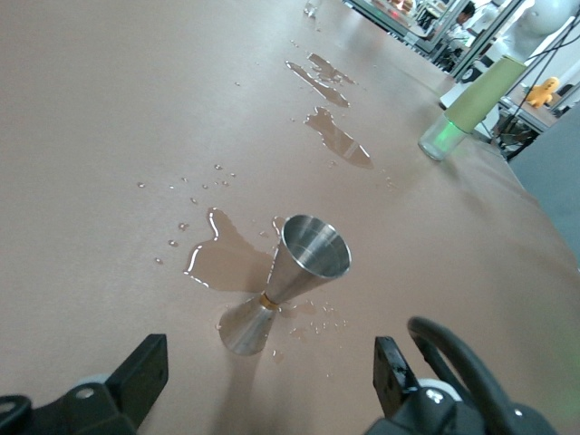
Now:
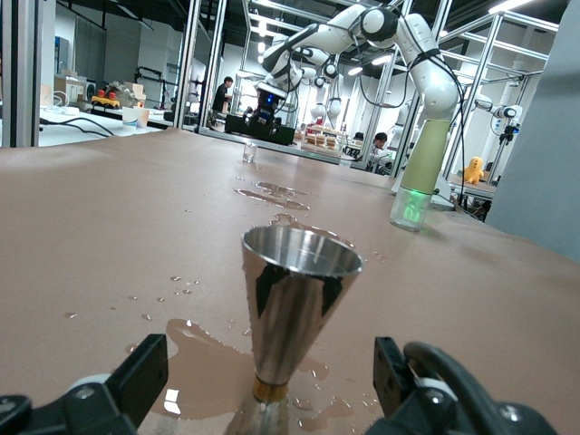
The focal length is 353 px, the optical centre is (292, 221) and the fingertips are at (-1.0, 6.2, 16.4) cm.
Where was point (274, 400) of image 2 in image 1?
[270, 308]
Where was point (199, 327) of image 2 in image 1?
[230, 220]
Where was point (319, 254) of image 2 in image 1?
[330, 242]
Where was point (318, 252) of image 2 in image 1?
[330, 241]
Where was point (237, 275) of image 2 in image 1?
[267, 176]
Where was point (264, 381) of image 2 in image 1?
[269, 299]
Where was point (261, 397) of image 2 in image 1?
[264, 304]
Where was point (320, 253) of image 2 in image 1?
[331, 242]
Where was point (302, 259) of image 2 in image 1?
[319, 241]
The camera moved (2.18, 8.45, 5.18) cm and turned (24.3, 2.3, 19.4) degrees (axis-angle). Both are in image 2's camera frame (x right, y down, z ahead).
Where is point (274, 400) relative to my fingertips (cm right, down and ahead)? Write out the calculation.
Match in image 1: (270, 308)
Lens distortion: small
Corrected for the turn = (270, 308) rotated by (-24.3, -2.3, -19.4) degrees = (316, 501)
Disparity in y = 501 - 400 = 101 px
Pixels from centre = 501 - 221 = 280 px
Depth = (focal length * move down - pixels from centre * move ahead) / disparity = (353 * 8.45 - 280 * 5.18) / 101 = (2982.85 - 1450.4) / 101 = 1532.45 / 101 = 15.2 cm
Right of the camera = (x - centre x) * depth / focal length = (274 - 292) * 15.2 / 353 = -0.8 cm
Down from the camera = (y - centre y) * depth / focal length = (400 - 221) * 15.2 / 353 = 7.7 cm
From the fingertips = (right, down, depth) - fingertips = (-0.8, 7.7, 15.2) - (-1.0, 6.2, 16.4) = (0.2, 1.5, -1.2) cm
If I closed now, would that point be between the fingertips? maybe
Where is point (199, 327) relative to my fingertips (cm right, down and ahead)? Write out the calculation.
Match in image 1: (230, 220)
Lens distortion: small
Corrected for the turn = (230, 220) rotated by (-24.3, -2.3, -19.4) degrees = (239, 404)
Disparity in y = 404 - 327 = 77 px
Pixels from centre = 404 - 221 = 183 px
Depth = (focal length * move down - pixels from centre * move ahead) / disparity = (353 * 8.45 - 183 * 5.18) / 77 = (2982.85 - 947.94) / 77 = 2034.91 / 77 = 26.4 cm
Right of the camera = (x - centre x) * depth / focal length = (199 - 292) * 26.4 / 353 = -7.0 cm
Down from the camera = (y - centre y) * depth / focal length = (327 - 221) * 26.4 / 353 = 7.9 cm
From the fingertips = (right, down, depth) - fingertips = (-7.0, 7.9, 26.4) - (-1.0, 6.2, 16.4) = (-6.0, 1.7, 10.0) cm
If I closed now, would that point be between the fingertips? no
